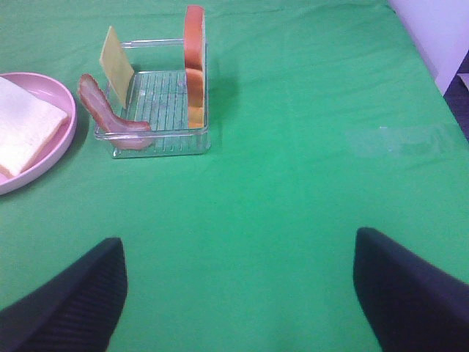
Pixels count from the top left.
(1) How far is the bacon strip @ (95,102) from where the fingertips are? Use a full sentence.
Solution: The straight-line distance between the gripper tips and the bacon strip @ (95,102) is 36.3 centimeters.
